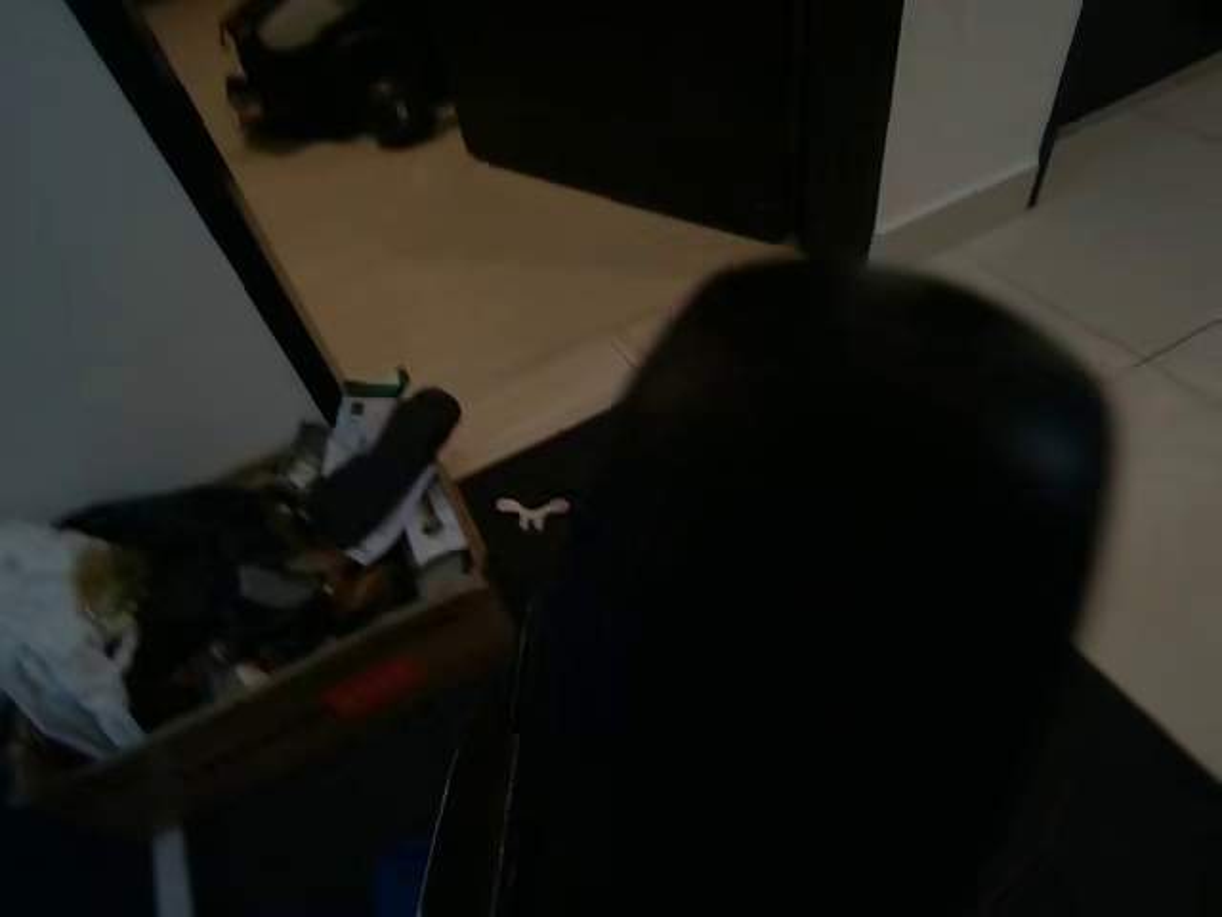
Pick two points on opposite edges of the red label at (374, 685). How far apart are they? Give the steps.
Real span: about 9.0 cm
Edges: (330, 707), (418, 665)
Span in pixels = sqrt((418 - 330)^2 + (707 - 665)^2) = 98 px
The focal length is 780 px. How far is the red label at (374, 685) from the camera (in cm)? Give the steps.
Depth = focal length * real span / span in pixels = 780 * 9.0 / 98 = 71.6 cm
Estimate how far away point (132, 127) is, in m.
0.610
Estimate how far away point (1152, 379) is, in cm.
106.9
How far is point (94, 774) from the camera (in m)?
0.638
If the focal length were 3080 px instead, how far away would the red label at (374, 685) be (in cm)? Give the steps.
Depth = focal length * real span / span in pixels = 3080 * 9.0 / 98 = 282.9 cm
